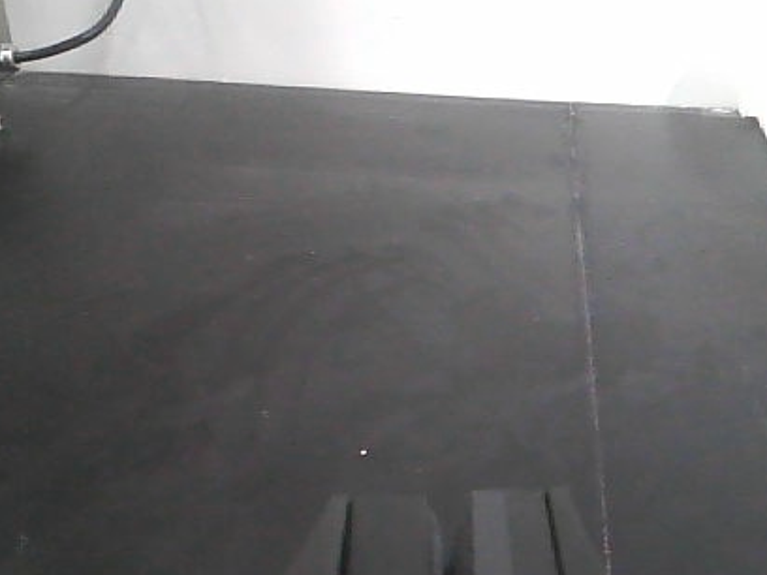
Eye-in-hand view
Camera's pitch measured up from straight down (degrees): 60 degrees
